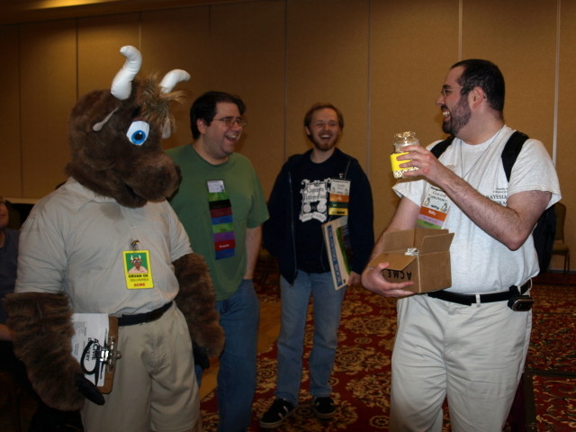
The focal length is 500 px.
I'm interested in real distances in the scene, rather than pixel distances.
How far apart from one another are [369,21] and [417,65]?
38.2 inches

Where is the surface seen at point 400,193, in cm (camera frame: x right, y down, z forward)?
(47, -9, 210)

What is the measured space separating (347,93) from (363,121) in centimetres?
49

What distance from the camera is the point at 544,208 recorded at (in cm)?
175

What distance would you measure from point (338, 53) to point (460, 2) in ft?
5.88

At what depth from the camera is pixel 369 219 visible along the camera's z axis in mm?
3184

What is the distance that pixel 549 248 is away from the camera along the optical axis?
1876 millimetres

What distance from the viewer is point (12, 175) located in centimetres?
973

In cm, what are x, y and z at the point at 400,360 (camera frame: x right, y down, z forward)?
(45, 57, 198)

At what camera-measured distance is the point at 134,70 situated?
1.66 metres

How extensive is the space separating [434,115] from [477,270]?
18.8ft

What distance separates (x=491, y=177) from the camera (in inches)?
71.7

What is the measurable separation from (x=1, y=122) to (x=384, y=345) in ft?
29.7

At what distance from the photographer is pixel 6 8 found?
8797mm

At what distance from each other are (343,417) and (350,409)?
4.2 inches

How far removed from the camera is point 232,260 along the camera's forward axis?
2.53m

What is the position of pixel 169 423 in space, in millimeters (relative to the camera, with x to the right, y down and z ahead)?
(-426, 746, 1805)

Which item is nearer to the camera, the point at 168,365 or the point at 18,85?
the point at 168,365

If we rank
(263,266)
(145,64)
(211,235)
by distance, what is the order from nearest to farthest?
(211,235) < (263,266) < (145,64)

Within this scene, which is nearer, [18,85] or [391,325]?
[391,325]

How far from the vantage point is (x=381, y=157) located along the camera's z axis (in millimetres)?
7457

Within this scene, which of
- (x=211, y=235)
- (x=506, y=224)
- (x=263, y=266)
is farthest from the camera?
(x=263, y=266)

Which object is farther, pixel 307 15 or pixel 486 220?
pixel 307 15
